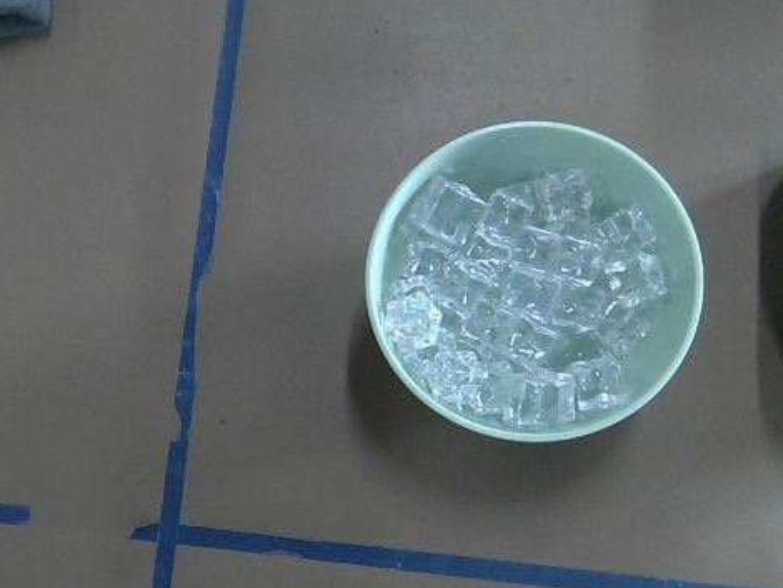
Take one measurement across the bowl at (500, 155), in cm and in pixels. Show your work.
True size ≈ 13.7 cm
Edges: (365, 282), (702, 282)
Apparent size = 702 − 365 = 337 px
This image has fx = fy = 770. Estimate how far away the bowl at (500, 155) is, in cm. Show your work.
Depth = focal length × true size / apparent size = 770 × 13.7 / 337 = 31.3 cm
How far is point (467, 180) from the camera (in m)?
0.348
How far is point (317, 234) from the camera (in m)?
0.391
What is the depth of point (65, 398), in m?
0.395
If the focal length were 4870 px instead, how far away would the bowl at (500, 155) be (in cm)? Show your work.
Depth = focal length × true size / apparent size = 4870 × 13.7 / 337 = 198.0 cm
